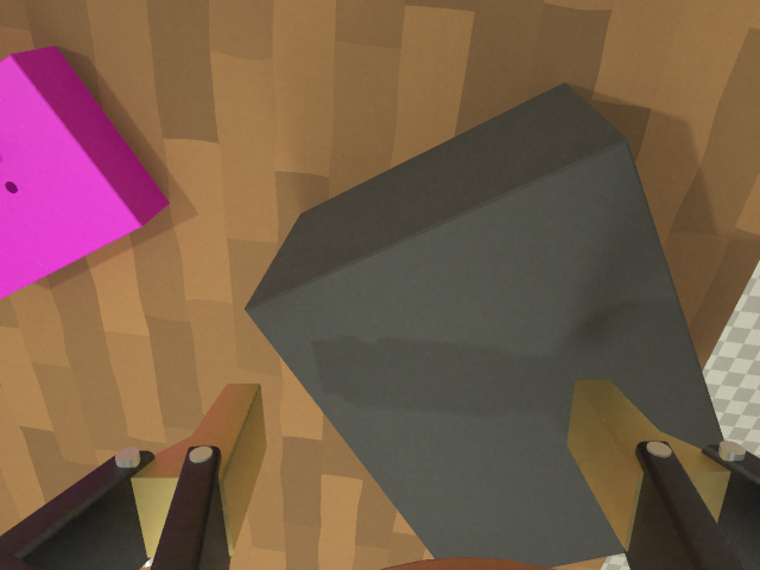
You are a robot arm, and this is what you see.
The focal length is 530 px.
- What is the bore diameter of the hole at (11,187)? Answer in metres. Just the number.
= 0.005
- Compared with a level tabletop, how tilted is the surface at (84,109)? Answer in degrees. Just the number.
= 90
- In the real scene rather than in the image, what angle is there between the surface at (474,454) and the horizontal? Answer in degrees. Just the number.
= 0
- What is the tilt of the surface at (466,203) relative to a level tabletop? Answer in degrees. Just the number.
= 89
